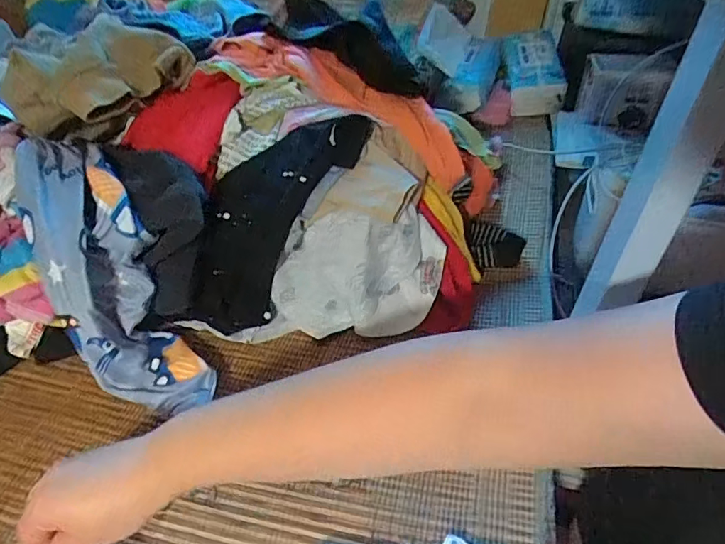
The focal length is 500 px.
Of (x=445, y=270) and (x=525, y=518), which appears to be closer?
(x=525, y=518)

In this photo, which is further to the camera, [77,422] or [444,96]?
[444,96]

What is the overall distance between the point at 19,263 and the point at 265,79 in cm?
30.5

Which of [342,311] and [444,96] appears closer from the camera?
[342,311]

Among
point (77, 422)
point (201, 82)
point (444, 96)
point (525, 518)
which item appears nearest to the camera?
point (525, 518)

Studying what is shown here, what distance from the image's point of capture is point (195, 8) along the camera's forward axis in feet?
2.61

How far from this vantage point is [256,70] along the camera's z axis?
1.832 ft

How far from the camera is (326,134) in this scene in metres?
0.49

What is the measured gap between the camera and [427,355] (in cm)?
30.6

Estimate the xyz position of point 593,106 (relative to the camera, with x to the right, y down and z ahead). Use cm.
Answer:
(35.3, -25.3, 76.7)

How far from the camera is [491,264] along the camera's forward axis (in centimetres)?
59.4

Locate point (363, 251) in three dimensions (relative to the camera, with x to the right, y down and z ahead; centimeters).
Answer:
(0.1, -2.1, 50.0)

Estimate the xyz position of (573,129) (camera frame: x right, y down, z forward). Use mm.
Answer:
(351, -237, 837)

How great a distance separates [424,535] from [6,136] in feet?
1.82

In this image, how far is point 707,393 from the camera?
0.749ft

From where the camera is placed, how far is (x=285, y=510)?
40.3 cm

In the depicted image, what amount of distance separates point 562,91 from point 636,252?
658 mm

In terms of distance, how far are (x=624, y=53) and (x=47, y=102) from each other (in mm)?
806

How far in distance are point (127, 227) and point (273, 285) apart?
0.499ft

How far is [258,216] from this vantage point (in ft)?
1.63

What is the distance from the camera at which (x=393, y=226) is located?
490 mm

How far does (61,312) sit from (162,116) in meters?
0.24

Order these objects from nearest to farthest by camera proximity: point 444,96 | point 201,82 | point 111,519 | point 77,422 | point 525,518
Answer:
point 111,519 → point 525,518 → point 77,422 → point 201,82 → point 444,96
